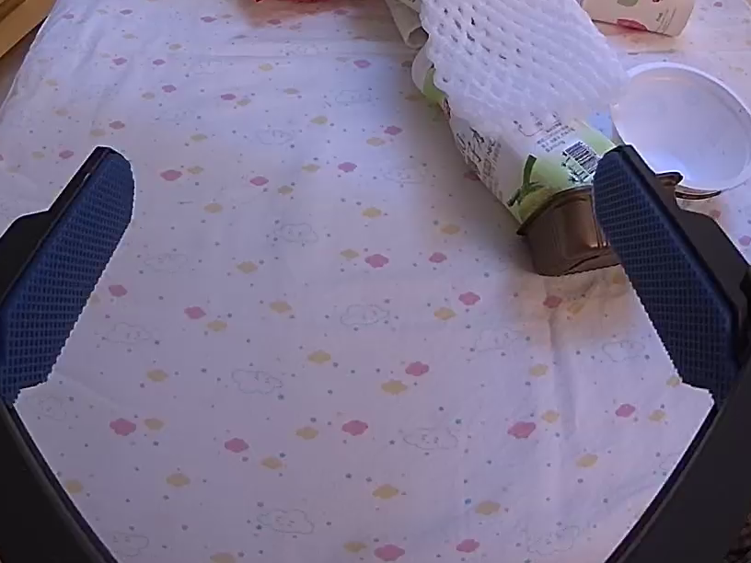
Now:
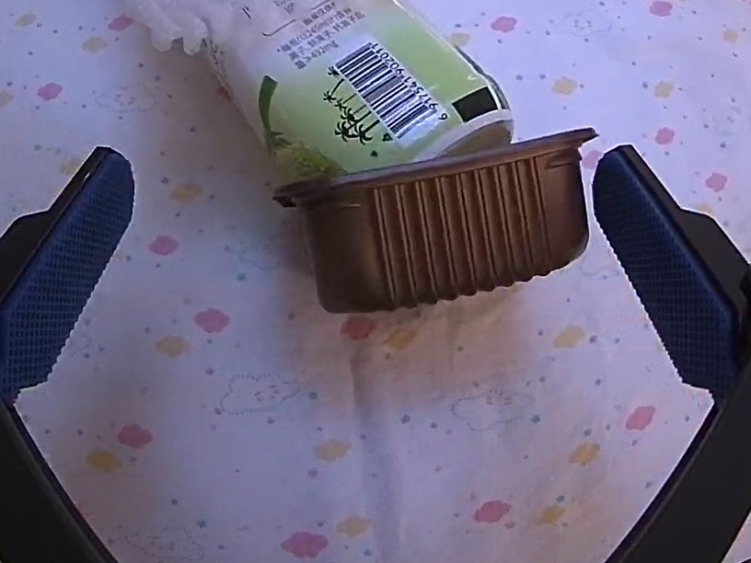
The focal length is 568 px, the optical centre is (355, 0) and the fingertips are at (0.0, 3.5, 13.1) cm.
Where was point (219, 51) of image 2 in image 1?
[500, 144]
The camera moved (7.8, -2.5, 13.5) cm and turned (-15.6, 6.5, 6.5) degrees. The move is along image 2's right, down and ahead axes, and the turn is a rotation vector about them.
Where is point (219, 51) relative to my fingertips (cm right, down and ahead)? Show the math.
Match in image 1: (500, 144)
Lens distortion: too large to triangulate
Depth ≈ 14.6 cm
Right of the camera = (x - centre x) · depth / focal length = (219 - 355) · 14.6 / 568 = -3.5 cm
Down from the camera = (y - centre y) · depth / focal length = (51 - 0) · 14.6 / 568 = 1.3 cm
From the fingertips = (right, down, depth) - fingertips = (-3.5, 1.3, 14.6) - (0.0, 3.5, 13.1) = (-3.5, -2.2, 1.5) cm
Between the fingers? no
